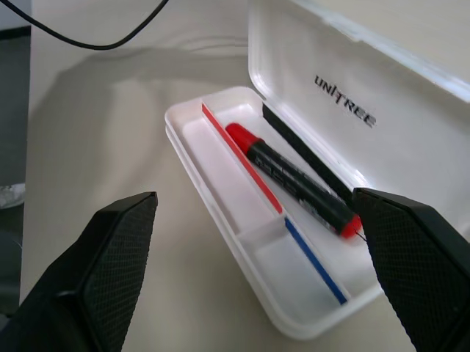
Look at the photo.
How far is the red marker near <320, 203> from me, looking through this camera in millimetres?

187

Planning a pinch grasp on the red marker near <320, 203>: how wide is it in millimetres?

17

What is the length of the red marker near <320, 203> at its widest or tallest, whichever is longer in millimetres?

125

